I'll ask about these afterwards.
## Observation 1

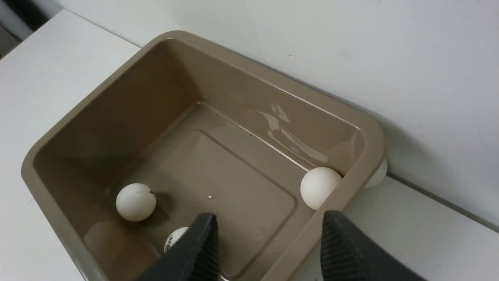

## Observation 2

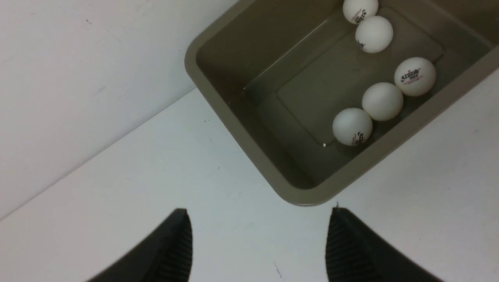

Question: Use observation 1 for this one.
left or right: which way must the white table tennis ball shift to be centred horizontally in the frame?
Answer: right

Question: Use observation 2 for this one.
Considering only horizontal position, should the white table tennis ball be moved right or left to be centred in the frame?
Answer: left

